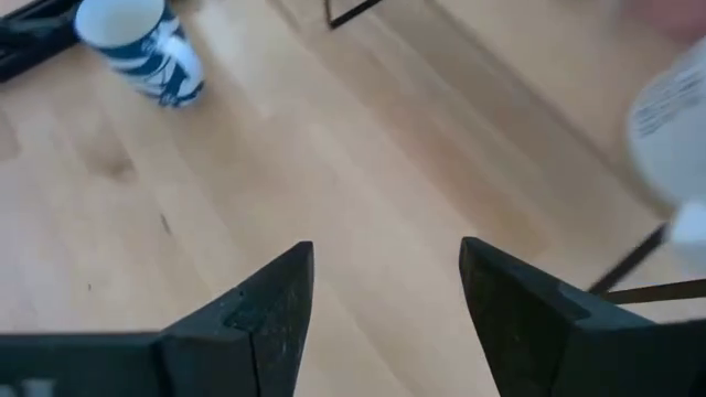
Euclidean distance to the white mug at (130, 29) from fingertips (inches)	13.1
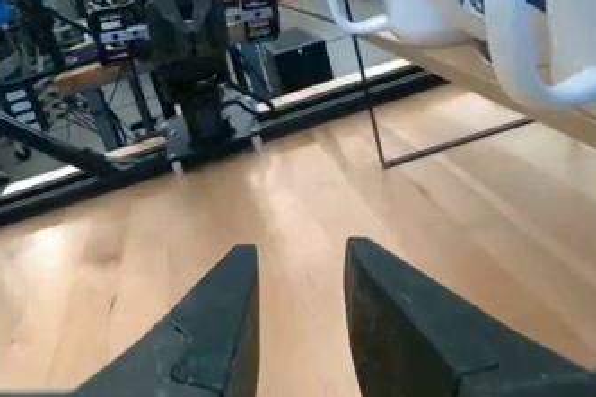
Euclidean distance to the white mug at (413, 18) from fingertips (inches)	12.4
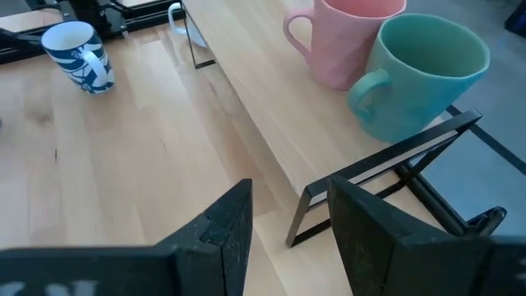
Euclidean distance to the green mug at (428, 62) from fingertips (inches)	9.0
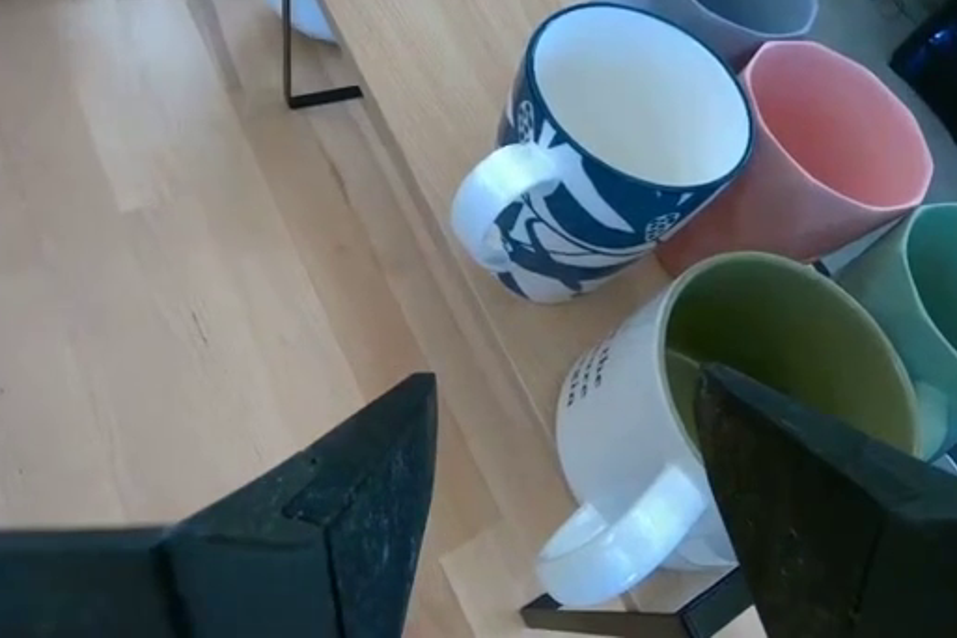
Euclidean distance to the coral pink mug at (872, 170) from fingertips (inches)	8.6
